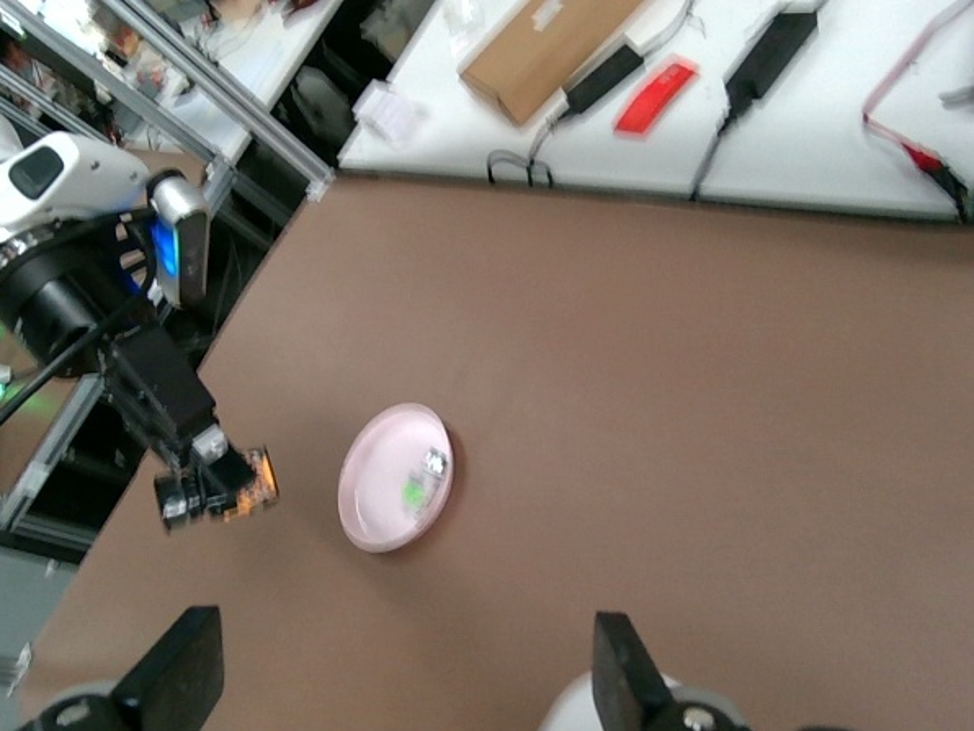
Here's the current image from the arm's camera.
(1) How far past the fingertips, in the pointing direction, is the orange switch? Measure in centimetres. No need to be exact.
Solution: about 31 cm
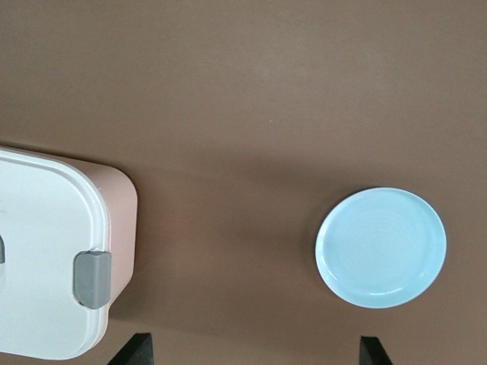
(2) How far past the fingertips, in the pointing direction, is the box at (54, 261)? Measure in centimetres. No need to be exact.
Solution: about 21 cm
